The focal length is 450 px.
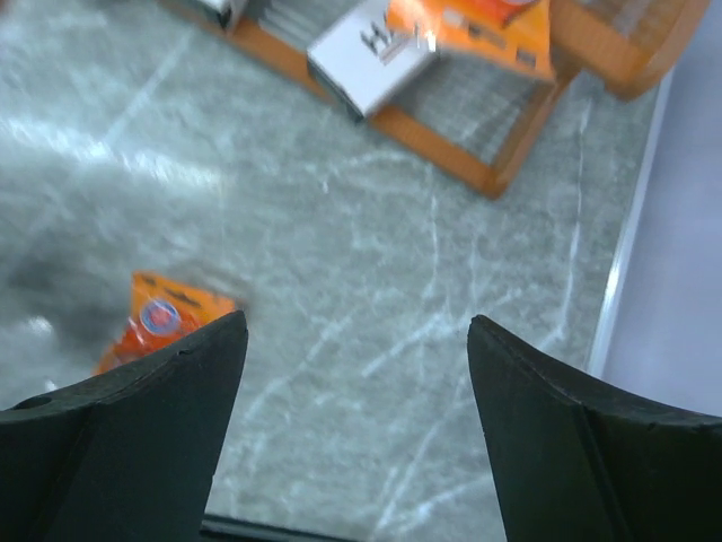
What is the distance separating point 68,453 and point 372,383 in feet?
1.041

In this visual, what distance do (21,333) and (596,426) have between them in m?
0.407

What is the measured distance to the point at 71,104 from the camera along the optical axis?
33.7 cm

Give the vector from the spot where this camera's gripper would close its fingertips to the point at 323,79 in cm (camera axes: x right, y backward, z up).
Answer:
(-2.7, -15.9, 15.0)

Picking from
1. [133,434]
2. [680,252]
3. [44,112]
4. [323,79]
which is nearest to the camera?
[133,434]

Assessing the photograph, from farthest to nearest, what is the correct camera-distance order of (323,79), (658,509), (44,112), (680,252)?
(680,252) → (44,112) → (323,79) → (658,509)

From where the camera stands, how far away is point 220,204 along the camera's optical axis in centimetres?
35.2

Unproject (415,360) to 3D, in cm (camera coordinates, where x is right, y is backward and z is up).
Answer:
(3.9, -37.3, -7.7)

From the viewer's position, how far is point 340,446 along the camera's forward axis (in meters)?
0.368

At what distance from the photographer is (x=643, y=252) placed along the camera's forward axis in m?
0.409

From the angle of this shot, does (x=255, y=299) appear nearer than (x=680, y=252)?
Yes

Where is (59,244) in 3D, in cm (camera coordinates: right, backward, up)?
(-24.0, -33.8, 1.9)

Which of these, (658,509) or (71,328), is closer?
(658,509)

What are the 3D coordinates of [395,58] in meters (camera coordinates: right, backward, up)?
(0.018, -0.306, 0.146)

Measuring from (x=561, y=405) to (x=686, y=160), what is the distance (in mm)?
422

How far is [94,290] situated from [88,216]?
5.8cm

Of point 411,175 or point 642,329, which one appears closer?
point 411,175

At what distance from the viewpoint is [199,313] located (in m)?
0.321

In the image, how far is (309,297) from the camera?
0.362 m

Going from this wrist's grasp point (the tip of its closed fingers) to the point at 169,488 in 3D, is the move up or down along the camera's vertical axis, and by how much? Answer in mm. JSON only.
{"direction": "down", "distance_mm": 29}

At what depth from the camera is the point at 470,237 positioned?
0.376m

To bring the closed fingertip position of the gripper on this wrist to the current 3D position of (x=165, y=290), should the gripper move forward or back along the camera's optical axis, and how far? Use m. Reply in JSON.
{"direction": "forward", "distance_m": 0.167}

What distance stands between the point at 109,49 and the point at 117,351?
0.761 feet

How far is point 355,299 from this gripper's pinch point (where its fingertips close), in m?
0.217

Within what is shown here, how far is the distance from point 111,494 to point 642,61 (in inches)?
10.31

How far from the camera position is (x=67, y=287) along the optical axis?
1.115ft

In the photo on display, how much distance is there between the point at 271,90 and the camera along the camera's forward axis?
35.4 cm
